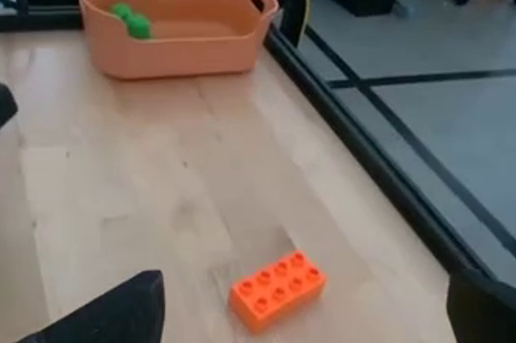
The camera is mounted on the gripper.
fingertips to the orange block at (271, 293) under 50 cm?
Yes
